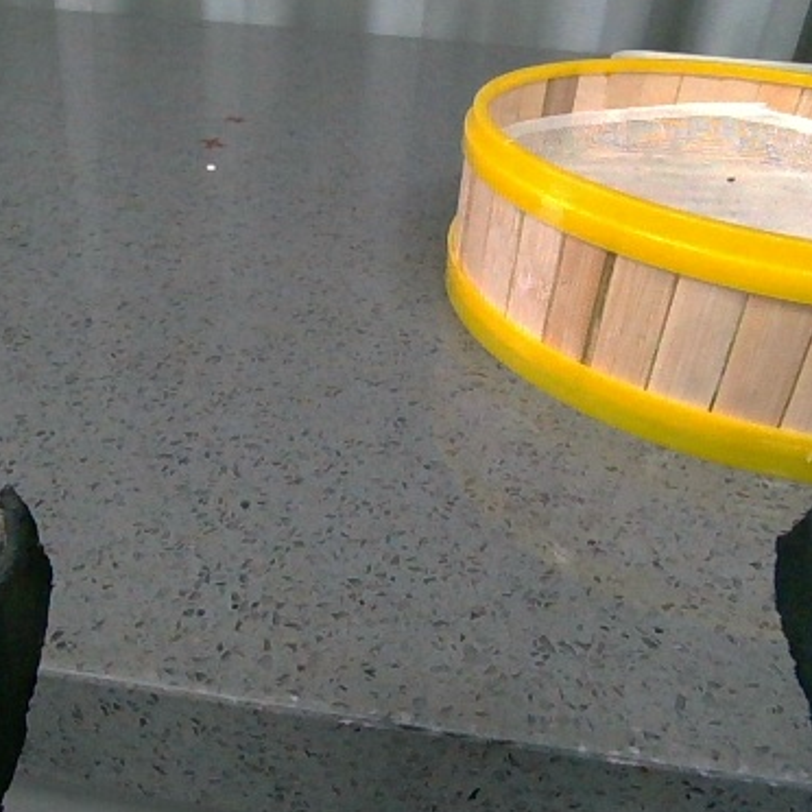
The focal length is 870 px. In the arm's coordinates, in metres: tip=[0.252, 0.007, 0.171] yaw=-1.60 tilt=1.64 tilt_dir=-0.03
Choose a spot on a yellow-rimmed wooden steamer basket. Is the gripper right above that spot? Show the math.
Yellow-rimmed wooden steamer basket: pixel (756, 321)
Where the gripper would land: below the image
Gap right in the image ≈ 0.102 m
Gap up in the image ≈ 0.124 m
Image right, in the arm's axes = (cos(yaw), sin(yaw)) = (cos(-1.60), sin(-1.60)) = (-0.029, -1.000)
Image up, in the arm's axes = (-sin(yaw), cos(yaw)) = (1.000, -0.029)
Move = gap right * image right + gap up * image up = 0.102 * (-0.029, -1.000) + 0.124 * (1.000, -0.029) = (0.121, -0.106) m
Target = tip + move = (0.252, 0.007) + (0.121, -0.106) = (0.373, -0.099) m
Length of the move = sqrt(0.121^2 + (-0.106)^2) = 0.161 m
Lined up (within 0.02 m)? 0.161 >= 0.02, so no
